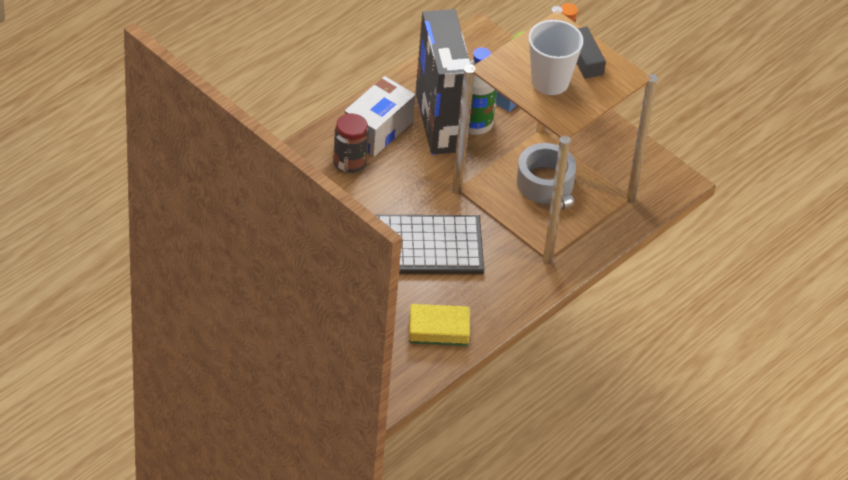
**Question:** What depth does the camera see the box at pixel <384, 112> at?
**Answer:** 4.94 m.

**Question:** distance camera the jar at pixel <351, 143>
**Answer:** 4.87 m.

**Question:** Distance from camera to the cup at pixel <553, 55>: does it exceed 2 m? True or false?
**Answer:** True.

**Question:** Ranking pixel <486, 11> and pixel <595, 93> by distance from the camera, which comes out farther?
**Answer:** Pixel <486, 11>.

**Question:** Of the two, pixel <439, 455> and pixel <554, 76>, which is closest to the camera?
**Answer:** Pixel <554, 76>.

